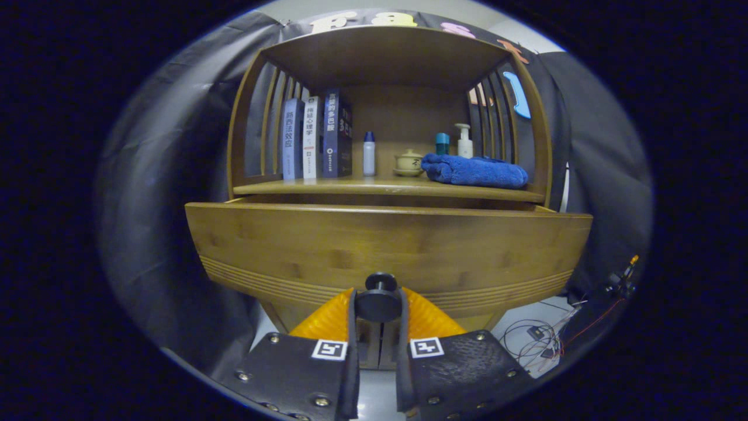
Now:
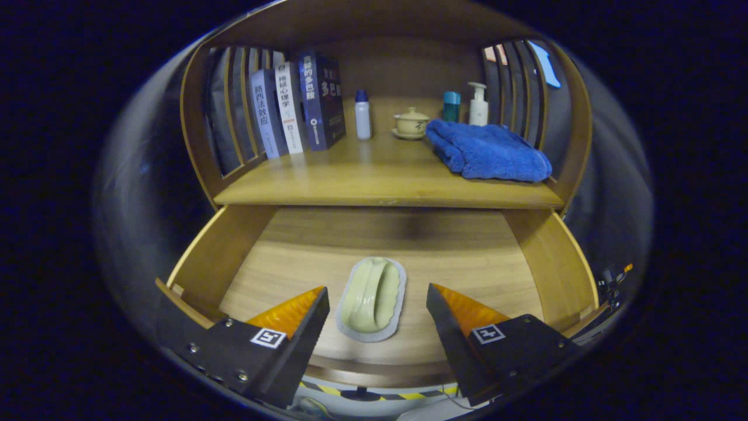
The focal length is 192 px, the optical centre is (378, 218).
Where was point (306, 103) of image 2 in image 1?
[326, 134]
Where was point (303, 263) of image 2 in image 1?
hidden
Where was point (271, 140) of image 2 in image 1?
[290, 162]
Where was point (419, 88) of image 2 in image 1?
[416, 134]
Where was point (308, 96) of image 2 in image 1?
[329, 128]
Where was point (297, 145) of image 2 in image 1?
[312, 170]
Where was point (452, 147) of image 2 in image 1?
[441, 163]
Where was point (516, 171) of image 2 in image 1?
[496, 175]
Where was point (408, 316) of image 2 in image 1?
hidden
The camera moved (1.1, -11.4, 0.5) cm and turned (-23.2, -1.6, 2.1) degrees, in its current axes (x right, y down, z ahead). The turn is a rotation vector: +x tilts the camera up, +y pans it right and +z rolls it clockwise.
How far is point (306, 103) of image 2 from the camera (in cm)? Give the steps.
Same point in image 1: (326, 134)
Lens distortion: too large to triangulate
Estimated depth ≈ 27.8 cm
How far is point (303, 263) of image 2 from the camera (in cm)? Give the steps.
Same point in image 1: hidden, so can't triangulate
Estimated depth ≈ 28.3 cm
